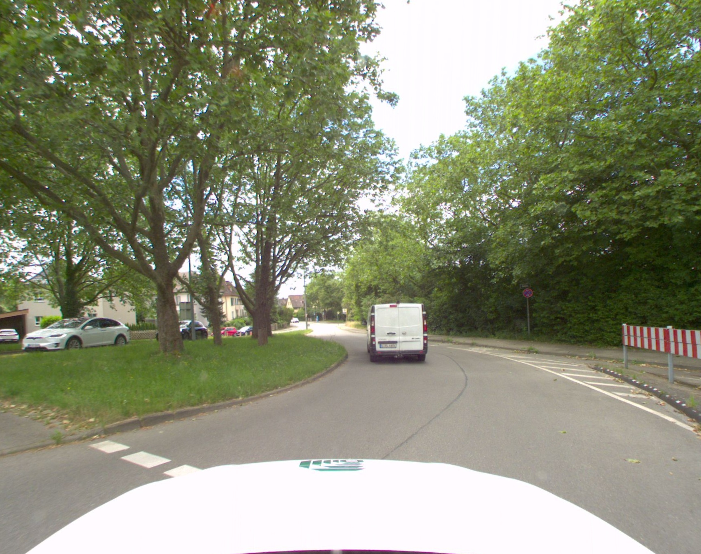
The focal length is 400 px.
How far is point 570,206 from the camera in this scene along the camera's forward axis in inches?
628

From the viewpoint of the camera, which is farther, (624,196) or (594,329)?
(594,329)

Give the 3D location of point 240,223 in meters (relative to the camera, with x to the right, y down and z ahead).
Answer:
(-3.97, -1.86, 14.02)

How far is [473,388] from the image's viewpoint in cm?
800

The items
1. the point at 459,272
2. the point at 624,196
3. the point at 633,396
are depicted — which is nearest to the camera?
the point at 633,396

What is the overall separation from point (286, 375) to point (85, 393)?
389cm

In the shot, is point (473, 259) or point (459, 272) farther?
point (459, 272)

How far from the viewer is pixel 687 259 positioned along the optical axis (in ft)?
43.3

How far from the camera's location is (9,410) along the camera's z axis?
18.2 ft

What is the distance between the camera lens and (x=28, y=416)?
5219mm

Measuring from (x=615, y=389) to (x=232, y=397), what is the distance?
292 inches

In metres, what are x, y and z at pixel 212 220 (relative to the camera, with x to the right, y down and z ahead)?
(-4.70, -1.85, 13.19)

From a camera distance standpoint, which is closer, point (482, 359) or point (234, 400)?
point (234, 400)

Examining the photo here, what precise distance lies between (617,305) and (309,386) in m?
12.7

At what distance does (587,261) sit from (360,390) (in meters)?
13.2

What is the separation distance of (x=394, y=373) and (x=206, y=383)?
508 centimetres

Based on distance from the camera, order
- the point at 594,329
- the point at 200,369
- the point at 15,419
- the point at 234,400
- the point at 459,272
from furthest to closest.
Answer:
the point at 459,272 → the point at 594,329 → the point at 200,369 → the point at 234,400 → the point at 15,419

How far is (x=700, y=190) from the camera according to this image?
11.7 meters

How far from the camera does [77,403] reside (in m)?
5.27

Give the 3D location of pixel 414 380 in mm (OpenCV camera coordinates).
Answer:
(1450, 2386, 9161)

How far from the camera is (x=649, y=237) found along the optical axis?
1462cm

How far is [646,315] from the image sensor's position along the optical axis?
1464 centimetres

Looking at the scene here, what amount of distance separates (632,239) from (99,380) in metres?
17.0
